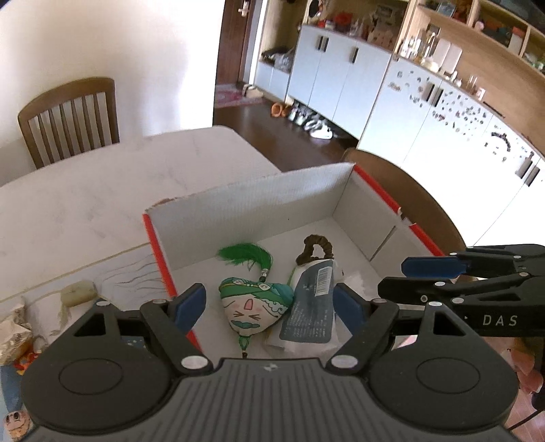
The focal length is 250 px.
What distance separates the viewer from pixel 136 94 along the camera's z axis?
3.114ft

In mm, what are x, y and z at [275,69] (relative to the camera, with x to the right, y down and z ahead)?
(58, -1683, 2376)

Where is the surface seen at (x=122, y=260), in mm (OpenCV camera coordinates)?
(-196, 46, 296)

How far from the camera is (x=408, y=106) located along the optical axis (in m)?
1.448

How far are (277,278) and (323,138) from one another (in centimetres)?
216.1

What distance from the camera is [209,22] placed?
87.4cm

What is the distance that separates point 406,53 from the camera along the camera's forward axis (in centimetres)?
131.4

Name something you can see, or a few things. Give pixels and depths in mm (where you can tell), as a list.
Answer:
- brown scrunchie (315, 248)
- wooden chair (68, 119): 760 mm
- white cardboard box (255, 201): 294 mm
- heart-shaped green sachet (253, 306): 247 mm
- grey-blue packet (309, 306): 253 mm

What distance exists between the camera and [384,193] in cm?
30.7

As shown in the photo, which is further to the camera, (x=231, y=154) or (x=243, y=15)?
(x=243, y=15)

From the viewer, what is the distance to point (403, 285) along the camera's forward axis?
0.497 feet

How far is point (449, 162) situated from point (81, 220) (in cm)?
187.4

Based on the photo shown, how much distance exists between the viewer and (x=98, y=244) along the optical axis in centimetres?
30.2

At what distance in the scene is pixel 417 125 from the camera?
4.789 ft

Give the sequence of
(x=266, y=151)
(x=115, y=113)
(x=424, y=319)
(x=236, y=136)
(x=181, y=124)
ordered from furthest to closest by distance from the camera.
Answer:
(x=266, y=151) > (x=181, y=124) > (x=115, y=113) > (x=236, y=136) > (x=424, y=319)

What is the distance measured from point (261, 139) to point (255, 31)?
1.494 m

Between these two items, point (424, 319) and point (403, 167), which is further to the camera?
point (403, 167)

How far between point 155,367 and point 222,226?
24.3 centimetres
